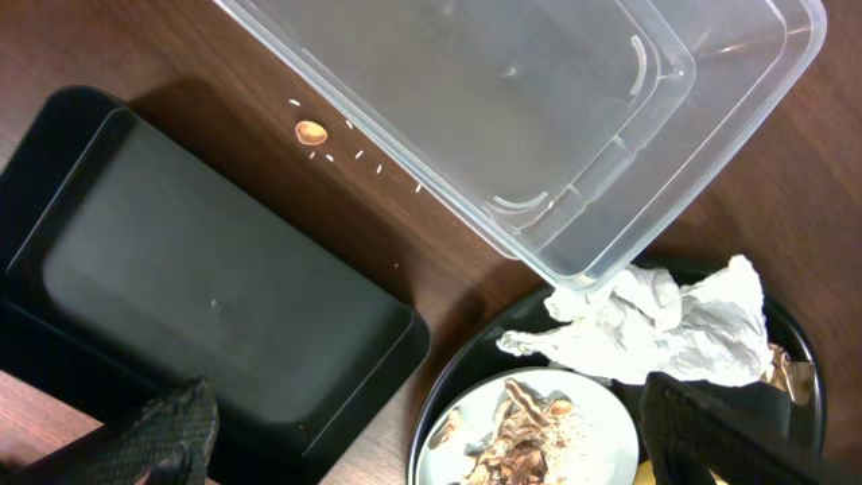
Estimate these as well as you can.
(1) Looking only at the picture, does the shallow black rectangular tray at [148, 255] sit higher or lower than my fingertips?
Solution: Higher
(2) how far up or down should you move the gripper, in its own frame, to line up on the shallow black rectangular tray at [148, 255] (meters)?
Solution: down 0.070
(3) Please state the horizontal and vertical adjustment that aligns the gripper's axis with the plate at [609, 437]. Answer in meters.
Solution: right 0.148 / down 0.233
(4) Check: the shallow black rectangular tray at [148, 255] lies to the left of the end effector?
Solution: Yep
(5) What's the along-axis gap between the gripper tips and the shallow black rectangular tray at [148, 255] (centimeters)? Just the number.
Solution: 19.9
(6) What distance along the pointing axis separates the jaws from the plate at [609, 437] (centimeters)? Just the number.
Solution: 18.5
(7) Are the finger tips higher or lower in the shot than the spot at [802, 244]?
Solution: Lower
